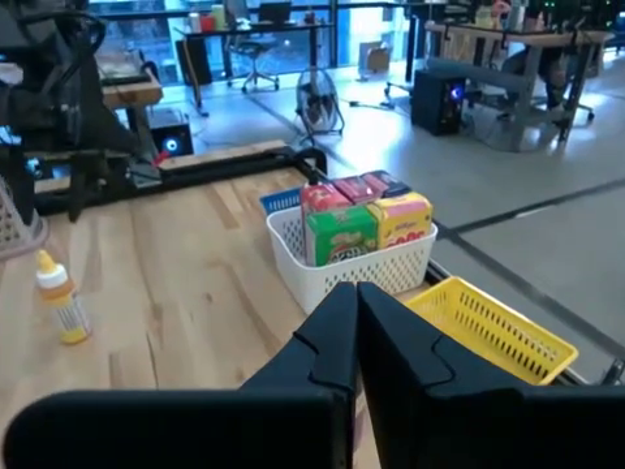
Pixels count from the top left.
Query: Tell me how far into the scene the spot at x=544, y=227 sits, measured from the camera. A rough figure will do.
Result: Roughly 227 centimeters.
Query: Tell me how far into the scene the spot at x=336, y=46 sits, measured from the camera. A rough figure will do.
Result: Roughly 495 centimeters.
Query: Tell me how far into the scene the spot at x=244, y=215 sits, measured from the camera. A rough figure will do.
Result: Roughly 76 centimeters.
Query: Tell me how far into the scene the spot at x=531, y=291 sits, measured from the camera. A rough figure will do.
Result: Roughly 183 centimeters.
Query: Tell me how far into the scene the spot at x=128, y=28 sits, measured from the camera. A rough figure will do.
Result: Roughly 413 centimeters.
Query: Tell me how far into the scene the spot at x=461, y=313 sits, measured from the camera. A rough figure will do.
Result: Roughly 49 centimeters.
